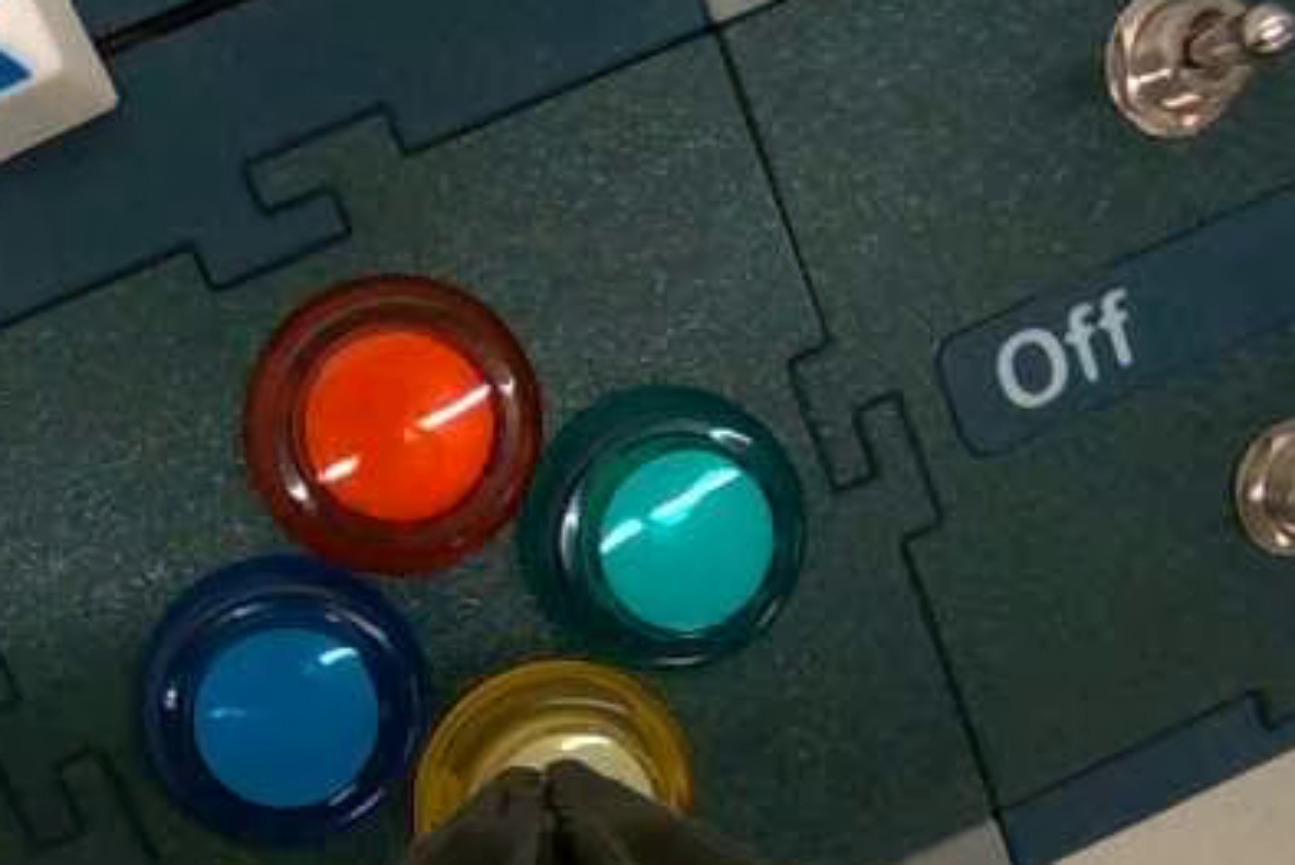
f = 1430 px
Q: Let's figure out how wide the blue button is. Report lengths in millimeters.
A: 32 mm
